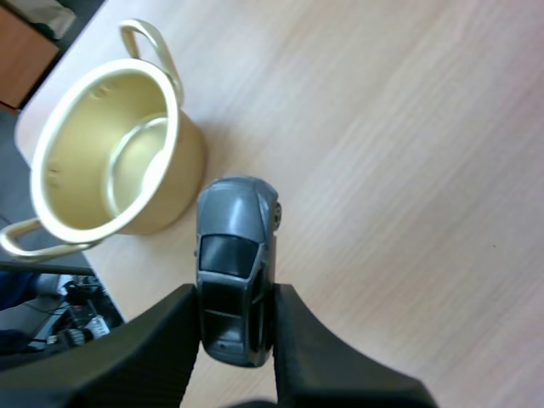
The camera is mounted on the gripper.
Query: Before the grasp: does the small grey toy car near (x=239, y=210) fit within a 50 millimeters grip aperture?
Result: yes
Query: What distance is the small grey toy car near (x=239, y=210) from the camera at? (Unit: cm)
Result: 10.2 centimeters
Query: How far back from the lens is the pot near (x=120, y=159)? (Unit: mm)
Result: 352 millimeters
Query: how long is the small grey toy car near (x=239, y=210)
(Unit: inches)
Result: 2.5 inches
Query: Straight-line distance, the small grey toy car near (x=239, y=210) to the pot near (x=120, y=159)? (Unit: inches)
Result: 11.8 inches
